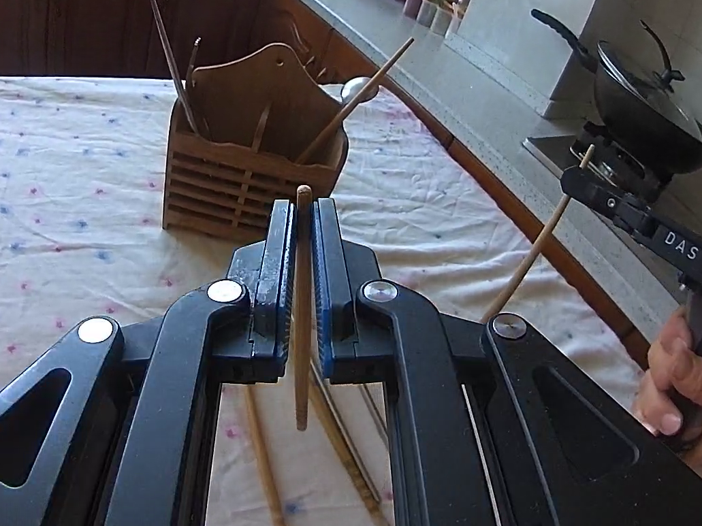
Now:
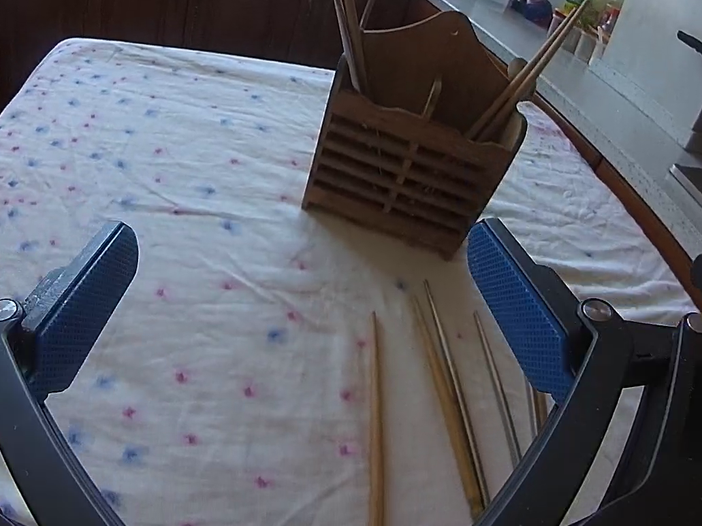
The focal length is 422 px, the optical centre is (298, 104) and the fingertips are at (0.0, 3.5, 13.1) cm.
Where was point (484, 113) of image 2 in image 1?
[310, 140]
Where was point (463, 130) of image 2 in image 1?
[291, 156]
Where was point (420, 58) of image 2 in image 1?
[250, 88]
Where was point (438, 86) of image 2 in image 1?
[265, 118]
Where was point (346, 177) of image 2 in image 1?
[195, 201]
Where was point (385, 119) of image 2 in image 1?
[219, 153]
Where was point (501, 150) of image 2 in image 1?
[326, 170]
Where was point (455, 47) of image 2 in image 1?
[282, 76]
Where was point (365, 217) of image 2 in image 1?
[218, 231]
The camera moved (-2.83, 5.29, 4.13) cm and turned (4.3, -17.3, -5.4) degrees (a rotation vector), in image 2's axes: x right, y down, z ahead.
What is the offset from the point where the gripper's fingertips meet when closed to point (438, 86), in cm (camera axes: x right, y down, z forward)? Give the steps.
In image 1: (265, 118)
Lens distortion: small
With the camera's turn undone = (265, 118) rotated by (-4.3, 17.3, 5.4) degrees = (391, 154)
Shift in y = 154 - 86 = 68 px
Pixels from centre = 154 - 104 = 50 px
Depth = (focal length * move down - pixels from centre * move ahead) / shift = (422 * 5.29 - 50 * 4.13) / 68 = (2232.38 - 206.5) / 68 = 2025.88 / 68 = 29.8 cm
Right of the camera ≈ 10.3 cm
Down from the camera ≈ -1.3 cm
Offset = (right, down, depth) - fingertips = (10.3, -1.3, 29.8) - (0.0, 3.5, 13.1) = (10.3, -4.8, 16.7) cm
If I closed now, would that point be between the fingertips? no
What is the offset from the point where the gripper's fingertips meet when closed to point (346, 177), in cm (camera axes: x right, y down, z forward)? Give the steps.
In image 1: (195, 201)
Lens distortion: small
With the camera's turn undone = (195, 201) rotated by (-4.3, 17.3, 5.4) degrees = (314, 228)
Shift in y = 228 - 177 = 51 px
Pixels from centre = 228 - 104 = 124 px
Depth = (focal length * move down - pixels from centre * move ahead) / shift = (422 * 5.29 - 124 * 4.13) / 51 = (2232.38 - 512.12) / 51 = 1720.26 / 51 = 33.7 cm
Right of the camera = (x - centre x) * depth / focal length = (346 - 298) * 33.7 / 422 = 3.8 cm
Down from the camera = (y - centre y) * depth / focal length = (177 - 104) * 33.7 / 422 = 5.8 cm
Offset = (right, down, depth) - fingertips = (3.8, 5.8, 33.7) - (0.0, 3.5, 13.1) = (3.8, 2.3, 20.6) cm
If I closed now, would that point be between the fingertips? no
